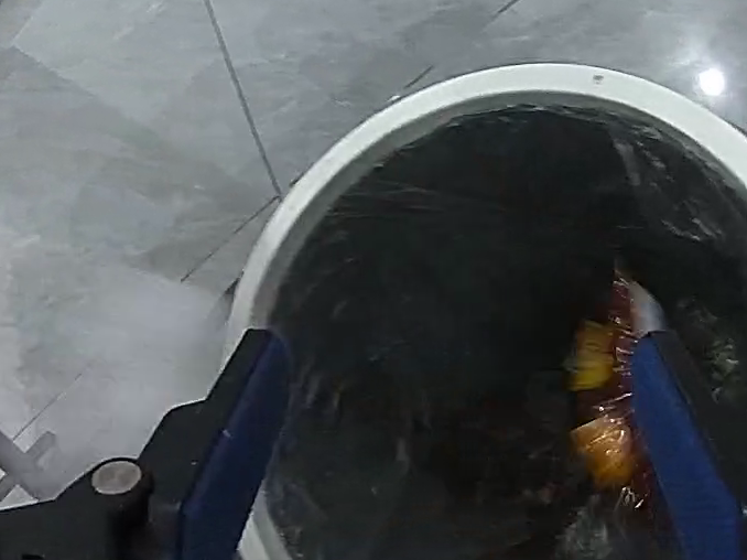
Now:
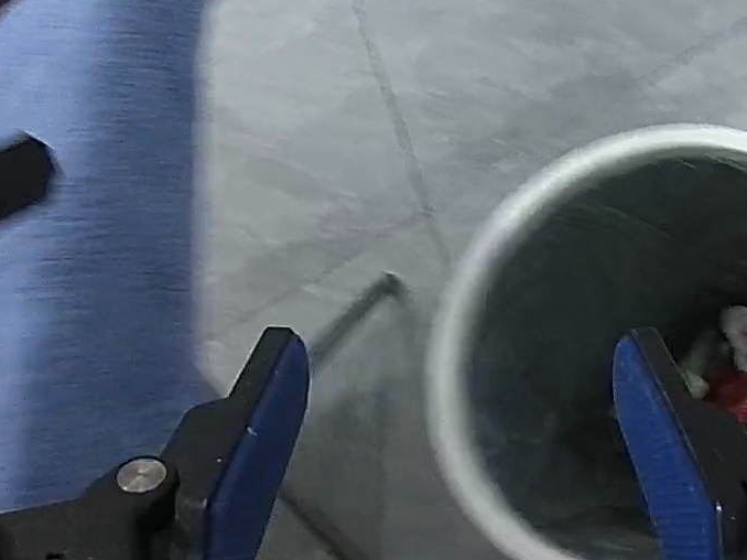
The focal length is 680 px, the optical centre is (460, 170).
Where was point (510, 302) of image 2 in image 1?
[309, 328]
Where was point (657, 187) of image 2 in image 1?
[475, 153]
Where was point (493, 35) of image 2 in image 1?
out of view
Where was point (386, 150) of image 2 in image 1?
[233, 132]
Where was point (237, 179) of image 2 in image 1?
[96, 187]
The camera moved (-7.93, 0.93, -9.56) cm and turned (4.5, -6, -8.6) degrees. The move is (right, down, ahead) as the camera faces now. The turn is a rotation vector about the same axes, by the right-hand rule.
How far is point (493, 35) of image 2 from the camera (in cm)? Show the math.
Match in image 1: out of view, so can't triangulate
Estimated depth ≈ 88.8 cm
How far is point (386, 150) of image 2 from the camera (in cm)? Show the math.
Match in image 1: (233, 132)
Lens distortion: too large to triangulate
Estimated depth ≈ 86.5 cm
